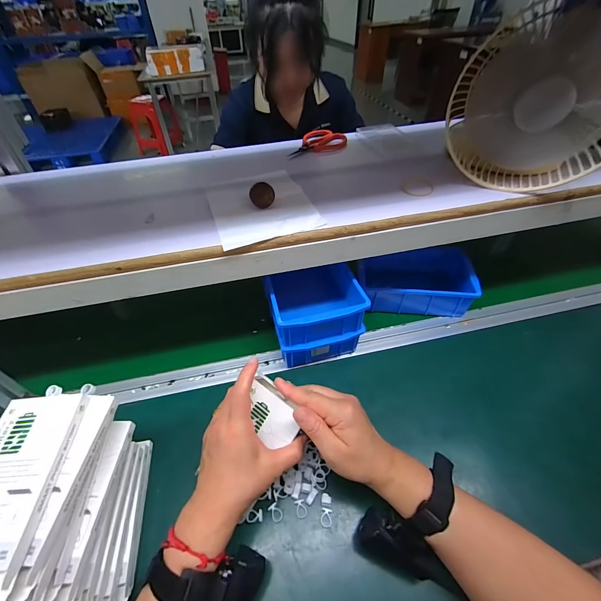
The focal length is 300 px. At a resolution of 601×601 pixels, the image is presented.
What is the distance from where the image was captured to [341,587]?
32.5 centimetres

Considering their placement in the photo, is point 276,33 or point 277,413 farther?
point 276,33

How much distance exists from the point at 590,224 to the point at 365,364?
68.2 cm

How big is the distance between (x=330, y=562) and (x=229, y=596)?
0.109m

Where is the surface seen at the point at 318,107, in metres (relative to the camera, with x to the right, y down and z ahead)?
(0.053, -0.581, 0.898)

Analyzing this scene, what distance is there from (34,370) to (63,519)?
52.2 cm

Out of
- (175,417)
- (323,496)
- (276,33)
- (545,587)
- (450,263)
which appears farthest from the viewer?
(276,33)

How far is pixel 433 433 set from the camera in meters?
0.433

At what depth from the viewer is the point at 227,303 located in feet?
2.117

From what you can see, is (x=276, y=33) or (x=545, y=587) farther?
(x=276, y=33)

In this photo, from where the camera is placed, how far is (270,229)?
14.51 inches

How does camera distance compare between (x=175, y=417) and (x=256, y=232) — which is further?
(x=175, y=417)

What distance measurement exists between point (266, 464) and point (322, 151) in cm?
47.9

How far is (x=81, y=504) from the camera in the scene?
0.281 meters

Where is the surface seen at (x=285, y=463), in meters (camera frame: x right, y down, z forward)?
(-0.016, 0.169, 0.322)

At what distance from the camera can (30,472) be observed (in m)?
0.261

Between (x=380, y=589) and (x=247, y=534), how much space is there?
14.7cm

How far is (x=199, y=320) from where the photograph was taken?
2.165ft

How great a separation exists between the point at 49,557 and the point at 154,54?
8.944 ft

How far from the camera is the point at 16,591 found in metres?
0.223

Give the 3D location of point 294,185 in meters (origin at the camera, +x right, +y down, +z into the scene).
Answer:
(-0.009, -0.168, 0.437)

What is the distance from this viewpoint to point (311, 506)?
36.7cm

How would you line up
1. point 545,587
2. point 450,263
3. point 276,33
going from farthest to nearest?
point 276,33 → point 450,263 → point 545,587
